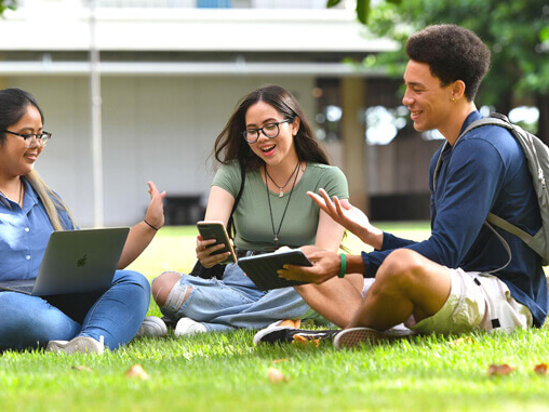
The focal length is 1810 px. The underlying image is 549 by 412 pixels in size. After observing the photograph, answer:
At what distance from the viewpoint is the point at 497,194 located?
7654 mm

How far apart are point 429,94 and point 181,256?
1536cm

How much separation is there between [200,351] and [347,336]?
3.20ft

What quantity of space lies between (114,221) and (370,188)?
26.9ft

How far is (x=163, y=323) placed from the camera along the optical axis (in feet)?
32.4

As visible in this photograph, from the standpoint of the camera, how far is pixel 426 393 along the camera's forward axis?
19.0 feet

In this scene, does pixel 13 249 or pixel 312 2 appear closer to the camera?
pixel 13 249

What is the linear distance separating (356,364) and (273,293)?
127 inches

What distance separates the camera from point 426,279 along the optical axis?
23.4 ft

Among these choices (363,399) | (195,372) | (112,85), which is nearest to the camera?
(363,399)

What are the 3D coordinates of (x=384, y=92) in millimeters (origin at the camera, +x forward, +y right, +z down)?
(53549, 3234, -3346)

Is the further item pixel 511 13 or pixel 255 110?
pixel 511 13

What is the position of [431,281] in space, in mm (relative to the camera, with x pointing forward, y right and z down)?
(7150, 619, 298)

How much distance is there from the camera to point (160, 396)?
19.2ft

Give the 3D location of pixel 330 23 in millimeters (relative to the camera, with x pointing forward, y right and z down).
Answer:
(46993, 1441, -4729)

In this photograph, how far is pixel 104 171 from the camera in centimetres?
5094

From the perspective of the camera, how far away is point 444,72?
794 cm

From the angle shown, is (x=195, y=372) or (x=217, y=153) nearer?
(x=195, y=372)

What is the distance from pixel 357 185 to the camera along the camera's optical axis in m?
53.0

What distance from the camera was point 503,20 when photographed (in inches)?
1559

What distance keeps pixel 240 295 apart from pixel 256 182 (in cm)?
67

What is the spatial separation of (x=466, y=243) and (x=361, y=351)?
621 millimetres

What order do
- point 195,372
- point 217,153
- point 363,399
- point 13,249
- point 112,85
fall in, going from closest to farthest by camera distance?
1. point 363,399
2. point 195,372
3. point 13,249
4. point 217,153
5. point 112,85
